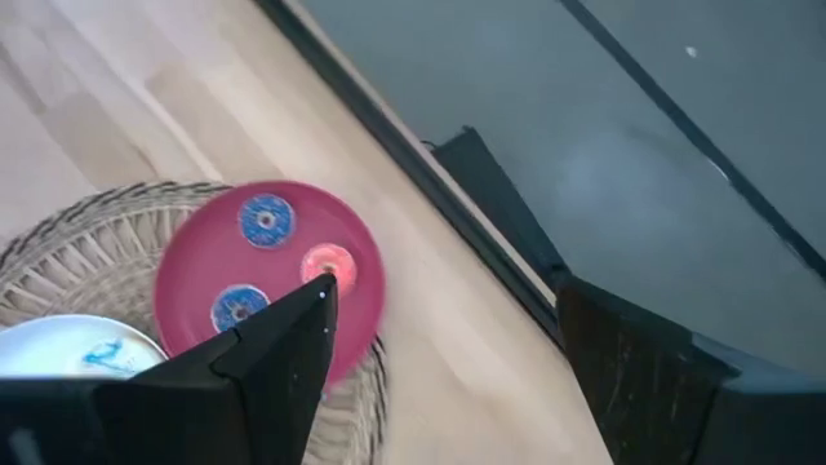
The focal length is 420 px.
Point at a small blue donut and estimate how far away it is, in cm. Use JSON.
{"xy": [267, 215], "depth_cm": 39.0}
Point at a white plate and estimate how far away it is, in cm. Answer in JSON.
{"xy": [61, 346], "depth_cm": 34.0}
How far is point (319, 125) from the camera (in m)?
0.447
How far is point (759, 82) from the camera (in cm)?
178.1
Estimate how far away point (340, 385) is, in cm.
39.1
